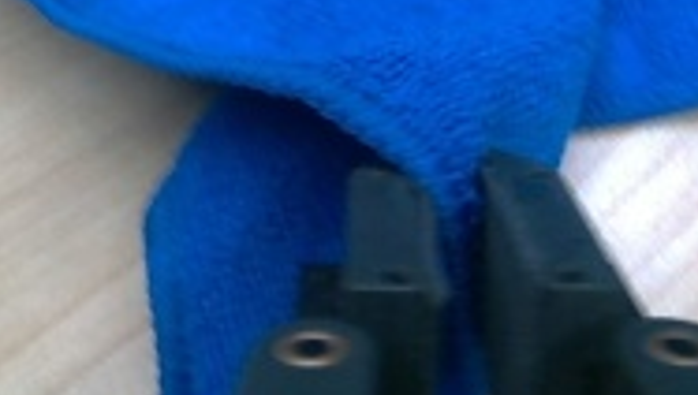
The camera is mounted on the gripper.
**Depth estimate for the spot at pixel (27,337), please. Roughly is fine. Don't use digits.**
One hundred thirty millimetres.

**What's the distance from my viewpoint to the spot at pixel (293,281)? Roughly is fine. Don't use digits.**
One hundred eleven millimetres.

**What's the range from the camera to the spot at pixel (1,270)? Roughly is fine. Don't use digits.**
One hundred thirty-seven millimetres.

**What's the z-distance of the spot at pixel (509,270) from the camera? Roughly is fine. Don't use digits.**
Eighty-six millimetres.

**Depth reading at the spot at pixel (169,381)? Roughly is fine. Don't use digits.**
One hundred two millimetres.

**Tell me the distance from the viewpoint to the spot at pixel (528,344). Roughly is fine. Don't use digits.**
Seventy-nine millimetres.

